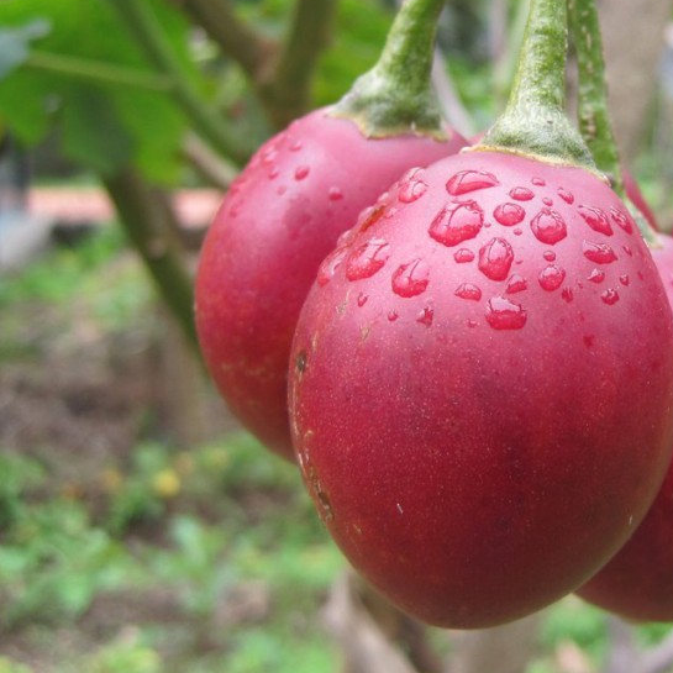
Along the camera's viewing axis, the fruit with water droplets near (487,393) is 8.4 inches out.
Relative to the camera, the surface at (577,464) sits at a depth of 8.6 inches.
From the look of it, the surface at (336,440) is 8.6 inches from the camera.
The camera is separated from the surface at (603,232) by 8.7 inches.
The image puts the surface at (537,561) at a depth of 8.7 inches.
